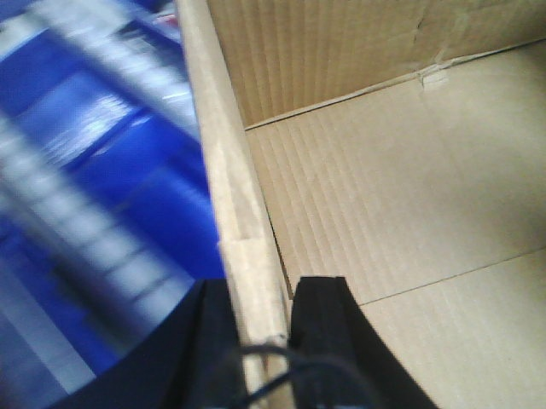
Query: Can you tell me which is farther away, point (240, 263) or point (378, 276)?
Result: point (378, 276)
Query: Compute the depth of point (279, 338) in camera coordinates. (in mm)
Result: 86
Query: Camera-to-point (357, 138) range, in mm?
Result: 308
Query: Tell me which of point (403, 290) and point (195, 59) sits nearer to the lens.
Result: point (195, 59)
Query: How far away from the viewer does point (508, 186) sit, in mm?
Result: 289
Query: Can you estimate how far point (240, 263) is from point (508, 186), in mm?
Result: 261
